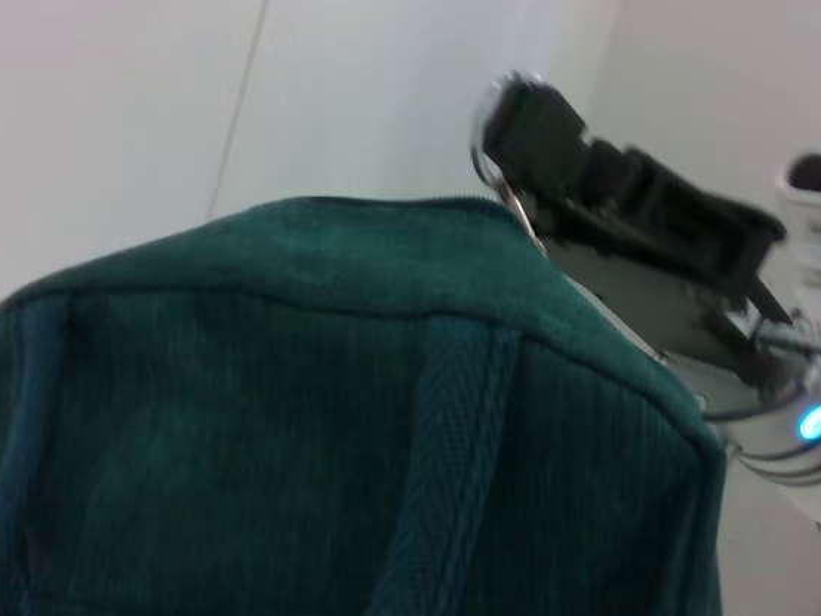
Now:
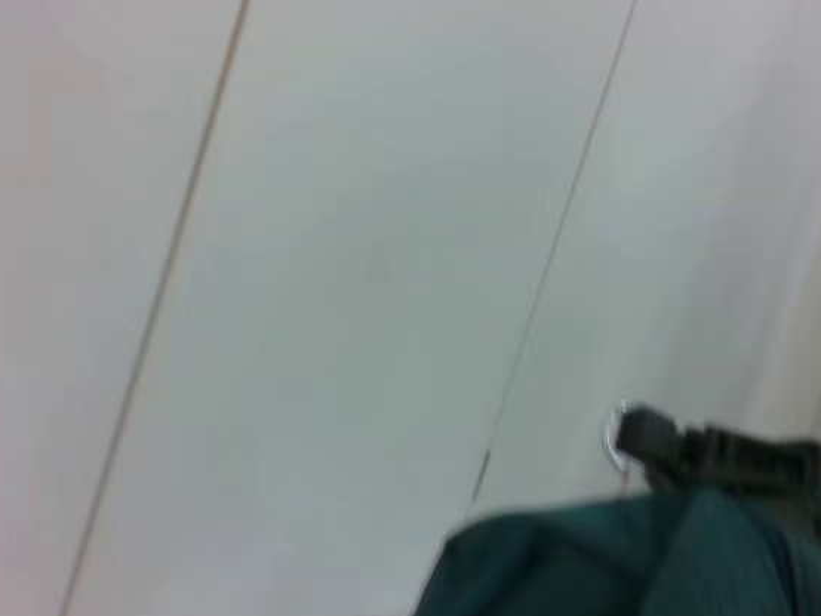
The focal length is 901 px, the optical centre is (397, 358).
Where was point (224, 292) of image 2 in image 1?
out of view
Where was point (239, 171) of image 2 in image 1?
out of view
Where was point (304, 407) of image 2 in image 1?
out of view
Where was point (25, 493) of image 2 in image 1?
out of view
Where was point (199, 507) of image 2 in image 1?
out of view
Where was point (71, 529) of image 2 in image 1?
out of view
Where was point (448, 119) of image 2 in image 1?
out of view
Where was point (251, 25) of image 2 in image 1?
out of view
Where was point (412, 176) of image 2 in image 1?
out of view
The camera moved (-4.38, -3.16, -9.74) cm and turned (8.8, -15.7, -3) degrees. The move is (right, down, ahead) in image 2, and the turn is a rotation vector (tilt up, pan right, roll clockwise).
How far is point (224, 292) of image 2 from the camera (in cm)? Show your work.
Same point in image 1: out of view, so can't triangulate
Depth by eye: about 48.6 cm
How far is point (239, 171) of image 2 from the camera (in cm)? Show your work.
Same point in image 1: out of view, so can't triangulate
Depth by eye: about 47.0 cm
